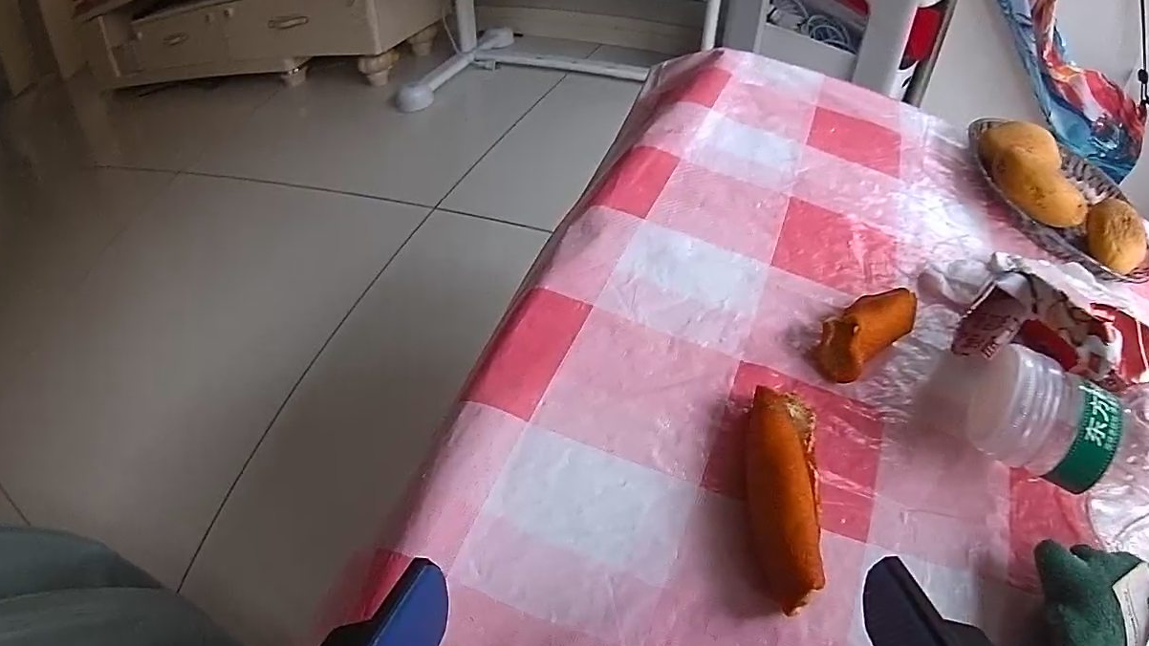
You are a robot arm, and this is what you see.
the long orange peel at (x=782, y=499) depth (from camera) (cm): 16.1
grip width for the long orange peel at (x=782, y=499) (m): 0.022
